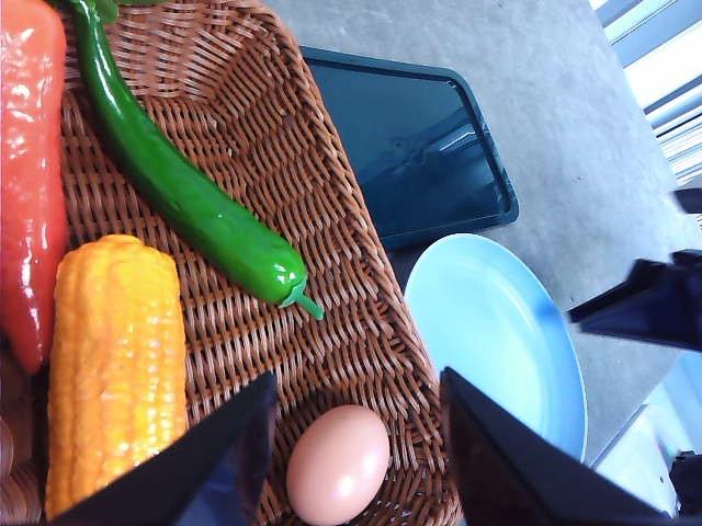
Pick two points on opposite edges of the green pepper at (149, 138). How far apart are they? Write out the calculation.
True size ≈ 14.8 cm
Edge pixels: (77, 48), (285, 305)
Apparent size = √((285 - 77)² + (305 - 48)²) = 331 px
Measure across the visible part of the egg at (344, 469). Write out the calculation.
True size ≈ 4.4 cm
Edge pixels: (297, 442), (377, 489)
Apparent size = √((377 - 297)² + (489 - 442)²) = 93 px
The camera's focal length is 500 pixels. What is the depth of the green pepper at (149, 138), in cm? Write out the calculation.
Depth = focal length × true size / apparent size = 500 × 14.8 / 331 = 22.4 cm
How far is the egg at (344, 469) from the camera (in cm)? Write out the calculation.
Depth = focal length × true size / apparent size = 500 × 4.4 / 93 = 23.7 cm
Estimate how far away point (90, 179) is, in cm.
24.0
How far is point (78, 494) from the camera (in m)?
0.162
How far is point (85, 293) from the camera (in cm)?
18.1
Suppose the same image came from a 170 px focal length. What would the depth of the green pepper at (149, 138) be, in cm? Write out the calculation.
Depth = focal length × true size / apparent size = 170 × 14.8 / 331 = 7.6 cm
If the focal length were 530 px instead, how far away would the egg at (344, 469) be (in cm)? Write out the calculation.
Depth = focal length × true size / apparent size = 530 × 4.4 / 93 = 25.1 cm
